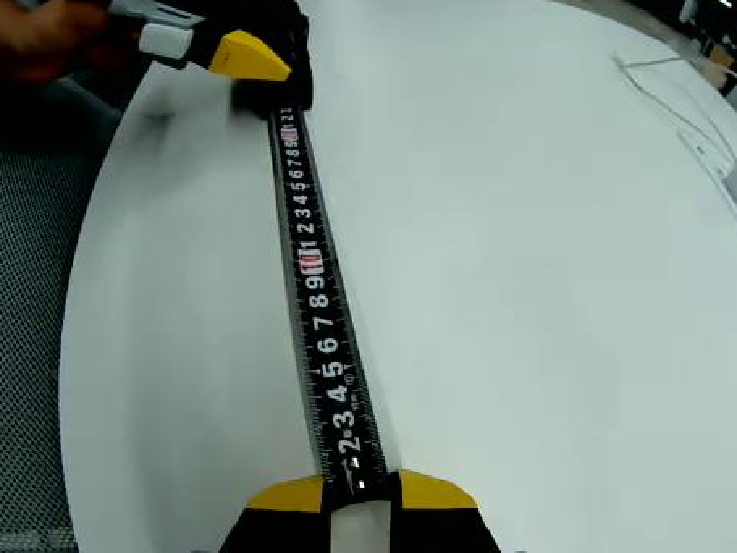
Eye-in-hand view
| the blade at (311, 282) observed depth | 0.135 metres. |
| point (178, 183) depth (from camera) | 0.192 metres. |
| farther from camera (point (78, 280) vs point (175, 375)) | Point (78, 280). |
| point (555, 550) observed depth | 0.095 metres. |
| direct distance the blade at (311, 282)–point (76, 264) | 0.176 metres. |
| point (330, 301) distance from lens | 0.130 metres. |
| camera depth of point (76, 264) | 0.168 metres. |
